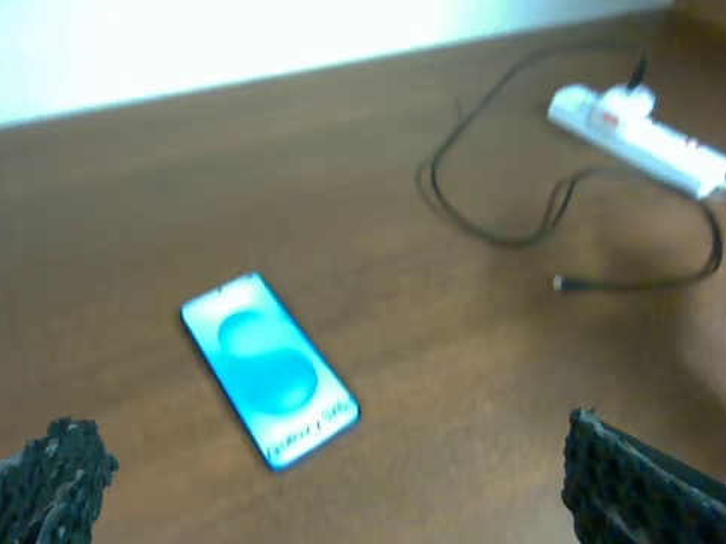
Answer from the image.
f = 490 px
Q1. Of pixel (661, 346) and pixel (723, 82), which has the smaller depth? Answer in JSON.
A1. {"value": "pixel (661, 346)"}

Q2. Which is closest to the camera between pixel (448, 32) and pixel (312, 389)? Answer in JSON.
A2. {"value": "pixel (312, 389)"}

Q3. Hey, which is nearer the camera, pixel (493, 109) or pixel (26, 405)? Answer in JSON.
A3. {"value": "pixel (26, 405)"}

